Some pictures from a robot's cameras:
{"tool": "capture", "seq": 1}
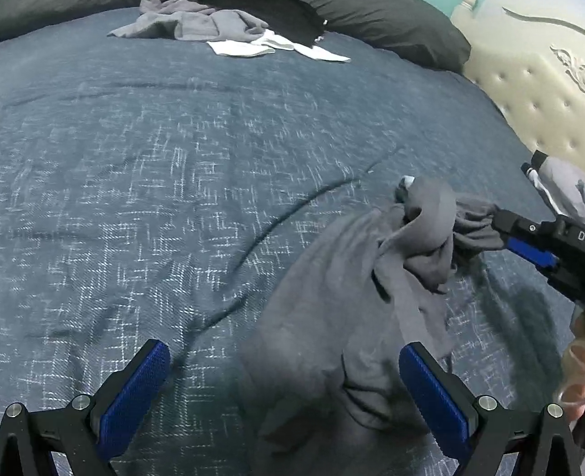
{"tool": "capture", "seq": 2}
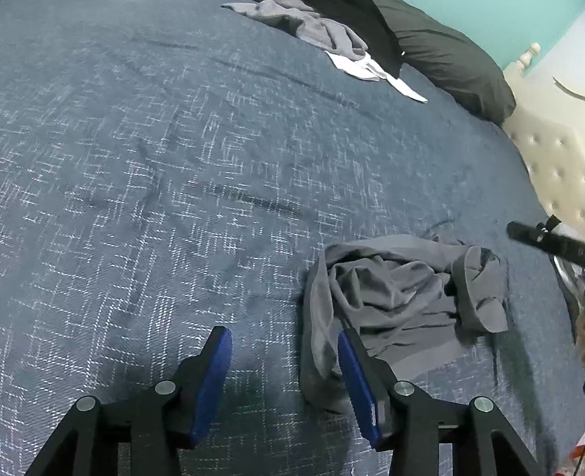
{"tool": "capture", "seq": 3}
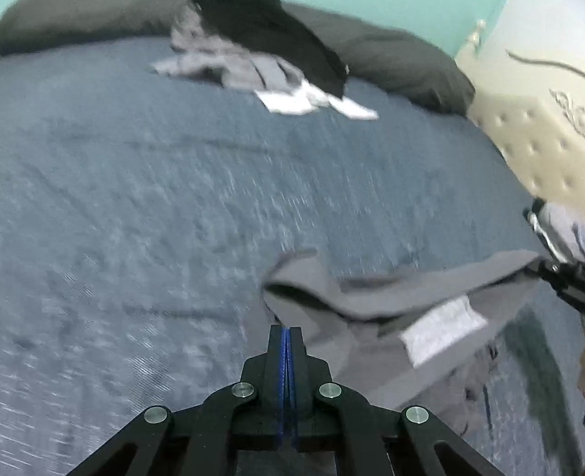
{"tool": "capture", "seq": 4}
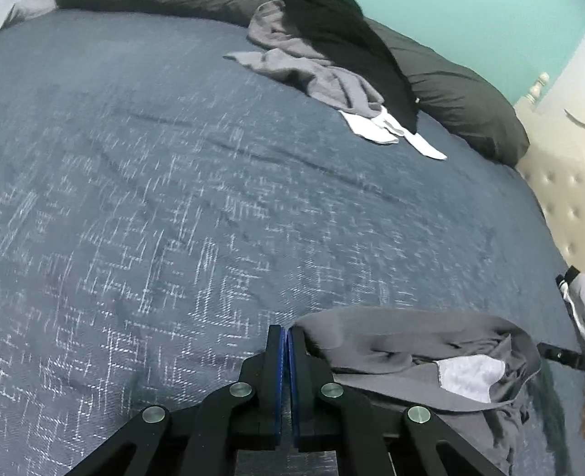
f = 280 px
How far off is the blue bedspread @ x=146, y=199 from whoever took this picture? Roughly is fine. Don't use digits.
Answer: Seven inches.
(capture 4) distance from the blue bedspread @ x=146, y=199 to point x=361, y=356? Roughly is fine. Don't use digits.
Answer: Seven inches.
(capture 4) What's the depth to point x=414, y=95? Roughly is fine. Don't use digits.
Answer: Twenty-eight inches.
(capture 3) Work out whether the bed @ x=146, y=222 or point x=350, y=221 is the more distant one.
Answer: Point x=350, y=221.
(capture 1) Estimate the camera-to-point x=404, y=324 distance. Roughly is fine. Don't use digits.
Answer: Six inches.
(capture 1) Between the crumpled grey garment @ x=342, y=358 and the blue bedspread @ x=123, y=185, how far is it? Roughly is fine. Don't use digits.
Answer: Seven inches.
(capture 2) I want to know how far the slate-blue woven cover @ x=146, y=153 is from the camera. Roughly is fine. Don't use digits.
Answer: Seven inches.
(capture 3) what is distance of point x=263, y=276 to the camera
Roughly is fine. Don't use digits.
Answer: Eight inches.
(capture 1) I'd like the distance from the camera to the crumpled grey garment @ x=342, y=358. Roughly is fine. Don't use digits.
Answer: Five inches.
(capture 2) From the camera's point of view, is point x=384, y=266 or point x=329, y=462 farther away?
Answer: Point x=384, y=266.
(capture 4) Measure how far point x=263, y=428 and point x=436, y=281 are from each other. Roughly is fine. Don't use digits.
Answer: Ten inches.
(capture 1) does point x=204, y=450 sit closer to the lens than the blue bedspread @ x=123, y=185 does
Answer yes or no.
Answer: Yes.
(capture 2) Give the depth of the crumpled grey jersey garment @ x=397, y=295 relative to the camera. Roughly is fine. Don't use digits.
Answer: Seven inches.
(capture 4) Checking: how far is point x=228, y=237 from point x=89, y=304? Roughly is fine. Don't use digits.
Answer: Four inches.
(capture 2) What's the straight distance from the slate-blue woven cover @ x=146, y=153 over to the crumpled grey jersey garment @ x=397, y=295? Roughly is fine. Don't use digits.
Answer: Eight inches.
